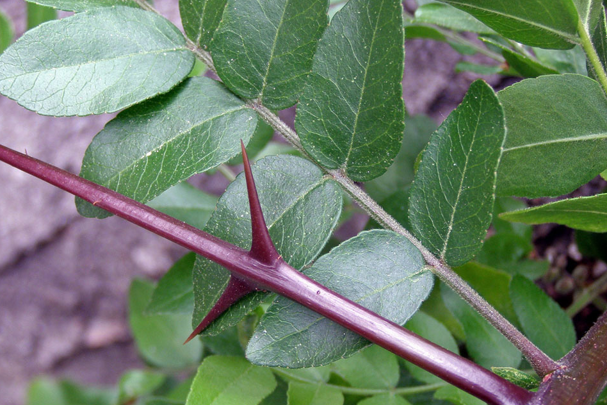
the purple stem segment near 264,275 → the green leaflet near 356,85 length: 3.4 cm
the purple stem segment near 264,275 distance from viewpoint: 12.7 cm
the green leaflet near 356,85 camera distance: 13.6 cm
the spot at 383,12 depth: 13.0 cm
